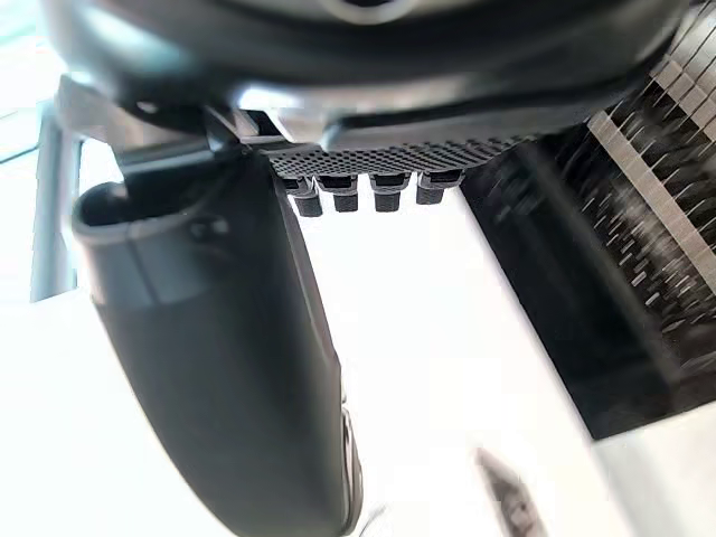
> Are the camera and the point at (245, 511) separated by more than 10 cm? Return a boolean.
False
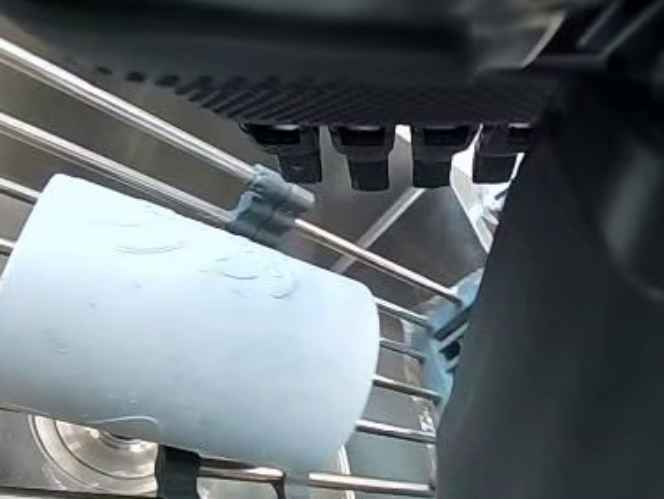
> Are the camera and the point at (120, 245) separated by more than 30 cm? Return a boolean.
False
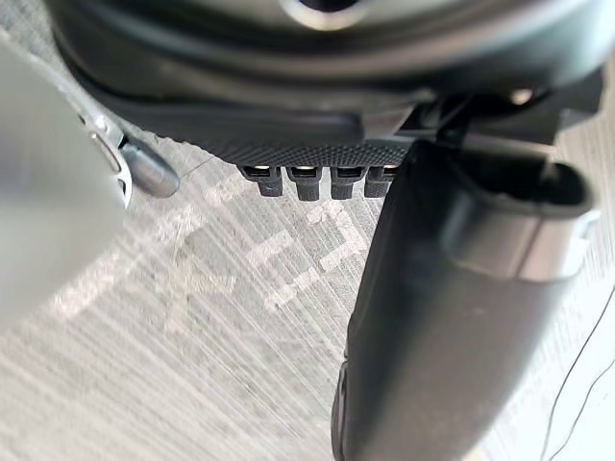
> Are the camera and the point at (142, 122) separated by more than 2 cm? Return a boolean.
True
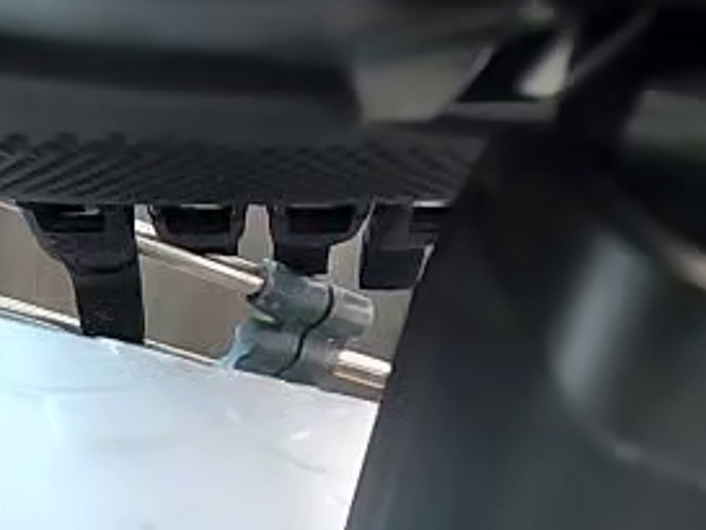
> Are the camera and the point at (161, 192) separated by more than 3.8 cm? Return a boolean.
True
